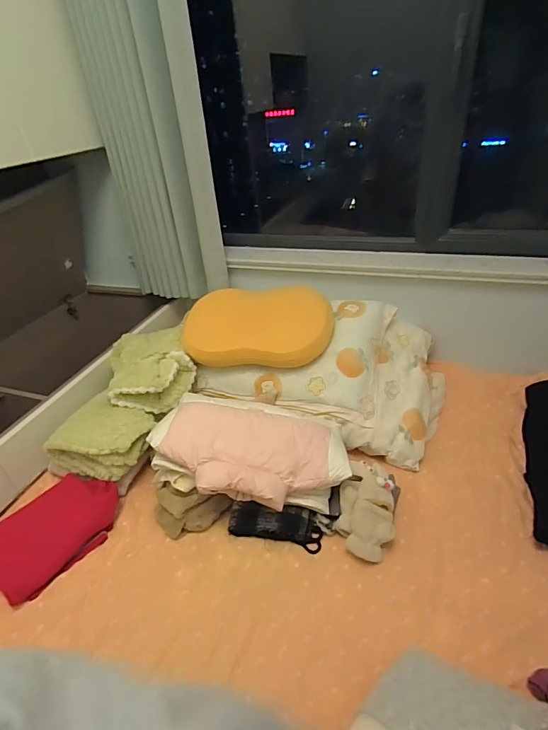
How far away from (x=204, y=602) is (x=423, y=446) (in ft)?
2.347

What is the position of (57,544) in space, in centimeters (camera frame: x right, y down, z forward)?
(-54.8, 45.5, 103.0)

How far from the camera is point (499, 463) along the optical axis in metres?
1.157

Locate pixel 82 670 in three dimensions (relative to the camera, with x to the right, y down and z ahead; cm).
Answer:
(-18.8, 30.0, 39.9)

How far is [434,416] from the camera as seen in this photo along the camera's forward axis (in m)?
1.292

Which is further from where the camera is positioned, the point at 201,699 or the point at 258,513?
the point at 258,513

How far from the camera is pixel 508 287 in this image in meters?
1.296

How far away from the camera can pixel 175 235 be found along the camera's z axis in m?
1.478

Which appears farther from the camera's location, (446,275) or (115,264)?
(115,264)

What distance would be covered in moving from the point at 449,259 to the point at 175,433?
0.997m

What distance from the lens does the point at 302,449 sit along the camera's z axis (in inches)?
40.83

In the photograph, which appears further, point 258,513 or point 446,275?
point 446,275

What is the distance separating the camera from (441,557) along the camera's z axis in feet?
3.174

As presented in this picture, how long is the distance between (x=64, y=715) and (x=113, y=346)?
3.816ft

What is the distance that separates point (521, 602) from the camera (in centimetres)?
87.6

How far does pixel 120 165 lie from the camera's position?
1.401m

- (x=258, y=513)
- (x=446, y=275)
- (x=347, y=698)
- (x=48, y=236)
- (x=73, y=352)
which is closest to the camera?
(x=347, y=698)

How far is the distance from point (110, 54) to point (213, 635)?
161.0 cm

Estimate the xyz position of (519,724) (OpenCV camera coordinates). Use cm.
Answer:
(36.9, 54.2, 61.2)

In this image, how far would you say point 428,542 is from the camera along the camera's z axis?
1.001 meters

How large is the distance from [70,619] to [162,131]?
4.521 feet

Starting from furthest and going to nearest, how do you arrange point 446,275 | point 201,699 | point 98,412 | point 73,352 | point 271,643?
point 73,352, point 446,275, point 98,412, point 271,643, point 201,699

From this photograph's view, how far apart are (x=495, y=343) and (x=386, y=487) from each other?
72.1 cm
